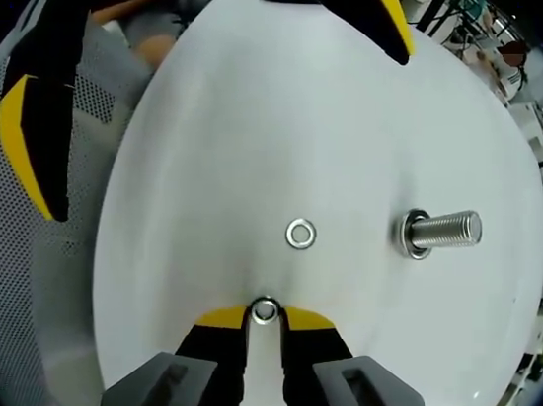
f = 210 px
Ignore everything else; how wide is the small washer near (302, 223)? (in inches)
Around 0.8 inches, I'd say.

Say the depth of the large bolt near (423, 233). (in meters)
Close to 0.100 meters.

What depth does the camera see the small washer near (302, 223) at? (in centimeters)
The small washer near (302, 223) sits about 13.1 centimeters away.

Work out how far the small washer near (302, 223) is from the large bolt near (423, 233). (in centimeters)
That's roughly 8.1 centimeters.

